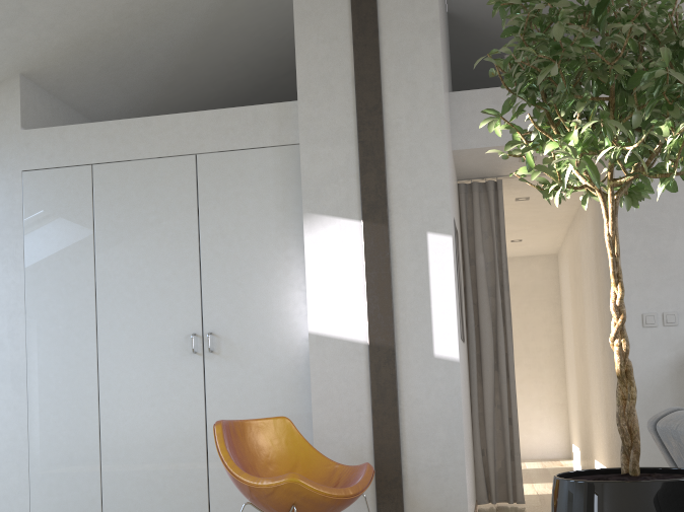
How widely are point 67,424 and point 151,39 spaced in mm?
2475

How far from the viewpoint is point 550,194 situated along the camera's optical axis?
2.73 metres

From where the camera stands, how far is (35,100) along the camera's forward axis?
18.7ft

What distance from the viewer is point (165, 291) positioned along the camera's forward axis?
17.0 feet

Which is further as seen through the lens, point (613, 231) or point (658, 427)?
point (658, 427)

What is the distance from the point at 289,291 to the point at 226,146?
925mm

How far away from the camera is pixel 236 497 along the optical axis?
494cm

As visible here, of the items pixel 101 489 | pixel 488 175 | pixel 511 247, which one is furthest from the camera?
pixel 511 247

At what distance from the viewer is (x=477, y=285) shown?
6.32m

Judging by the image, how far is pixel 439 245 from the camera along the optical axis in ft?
15.8

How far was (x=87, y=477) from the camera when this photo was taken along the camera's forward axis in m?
5.10

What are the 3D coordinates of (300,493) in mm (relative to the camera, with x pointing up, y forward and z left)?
(-1035, 3856, 179)

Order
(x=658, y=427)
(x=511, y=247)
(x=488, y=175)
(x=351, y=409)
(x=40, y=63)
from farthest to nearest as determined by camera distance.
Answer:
1. (x=511, y=247)
2. (x=488, y=175)
3. (x=40, y=63)
4. (x=351, y=409)
5. (x=658, y=427)

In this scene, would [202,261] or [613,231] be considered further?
[202,261]

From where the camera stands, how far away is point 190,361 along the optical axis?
16.7 ft

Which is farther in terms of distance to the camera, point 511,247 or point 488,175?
point 511,247

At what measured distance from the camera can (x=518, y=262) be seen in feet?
33.8

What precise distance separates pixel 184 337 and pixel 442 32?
2.33 metres

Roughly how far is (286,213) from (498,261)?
1906 millimetres

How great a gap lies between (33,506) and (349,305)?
2208 millimetres

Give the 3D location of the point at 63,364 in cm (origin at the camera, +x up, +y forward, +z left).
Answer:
(-64, 523, 163)

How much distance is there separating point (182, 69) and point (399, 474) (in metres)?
3.31

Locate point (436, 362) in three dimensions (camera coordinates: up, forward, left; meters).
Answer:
(-0.56, 4.72, -0.50)
